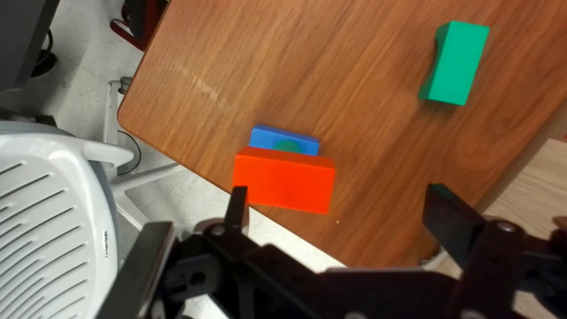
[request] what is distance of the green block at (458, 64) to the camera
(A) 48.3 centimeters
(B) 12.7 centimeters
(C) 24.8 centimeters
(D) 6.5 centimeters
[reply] C
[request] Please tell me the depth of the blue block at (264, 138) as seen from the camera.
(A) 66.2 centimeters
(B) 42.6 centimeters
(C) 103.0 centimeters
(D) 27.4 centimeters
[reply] D
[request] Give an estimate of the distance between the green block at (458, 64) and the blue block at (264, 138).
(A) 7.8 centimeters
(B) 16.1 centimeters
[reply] B
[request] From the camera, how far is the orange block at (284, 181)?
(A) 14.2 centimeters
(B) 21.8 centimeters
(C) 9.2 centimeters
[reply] B
